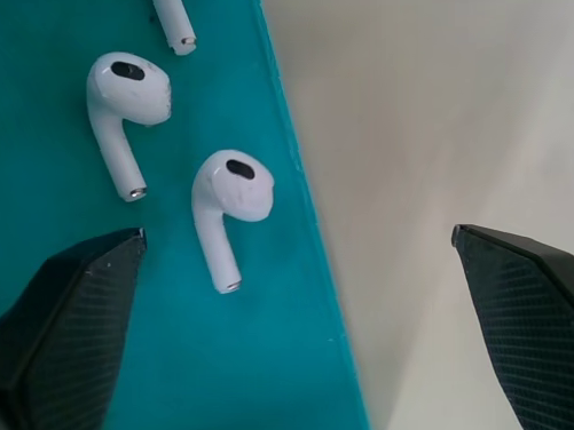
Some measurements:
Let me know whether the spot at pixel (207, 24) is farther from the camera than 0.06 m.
yes
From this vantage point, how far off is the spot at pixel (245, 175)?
around 0.102 m
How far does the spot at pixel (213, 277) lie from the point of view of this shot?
around 0.119 m
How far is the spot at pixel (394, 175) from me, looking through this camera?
around 0.131 m
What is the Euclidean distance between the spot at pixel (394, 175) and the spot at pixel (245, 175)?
around 0.050 m
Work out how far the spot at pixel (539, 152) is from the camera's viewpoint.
around 0.136 m
